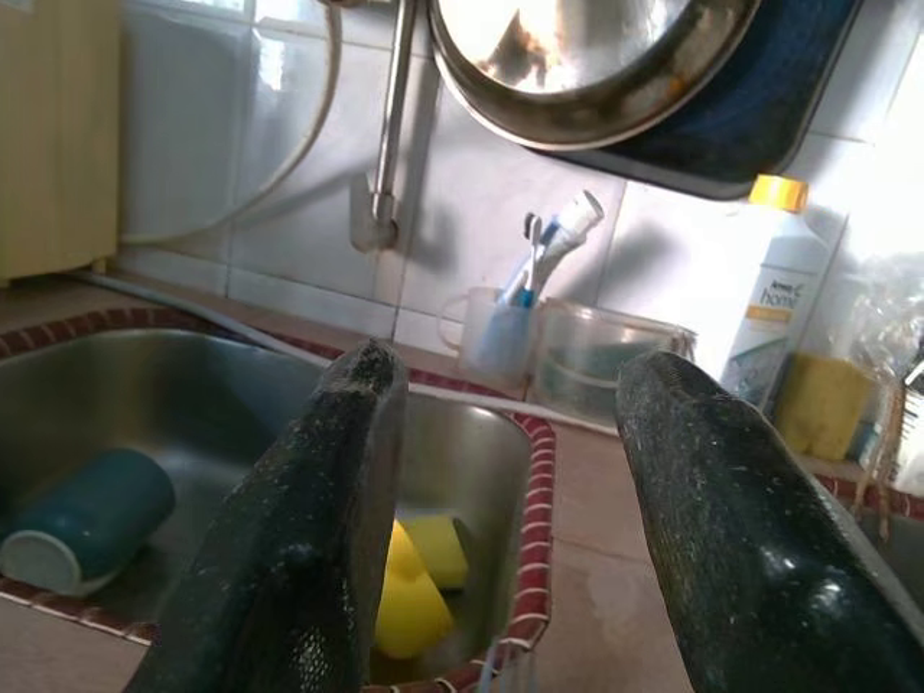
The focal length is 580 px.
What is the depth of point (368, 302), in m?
0.608
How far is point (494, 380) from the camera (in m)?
0.534
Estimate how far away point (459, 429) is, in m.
0.516
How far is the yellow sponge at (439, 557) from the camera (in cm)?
51.3
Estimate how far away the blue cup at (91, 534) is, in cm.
41.3
